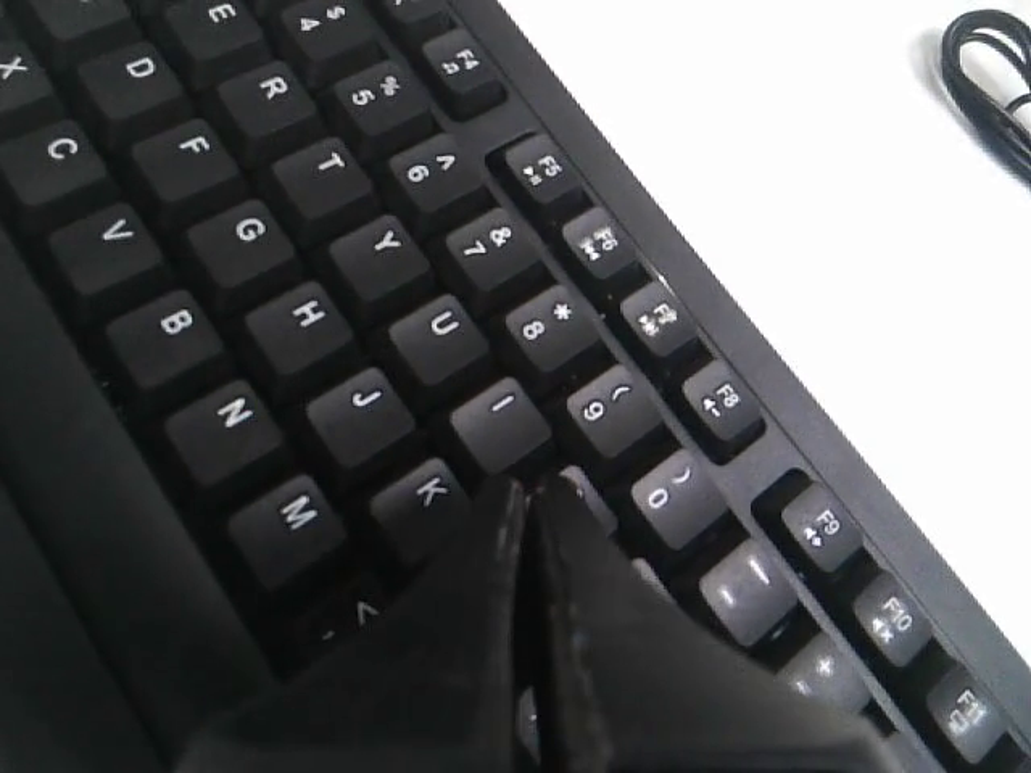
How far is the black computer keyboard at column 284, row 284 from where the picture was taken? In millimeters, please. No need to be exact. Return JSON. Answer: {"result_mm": 140}
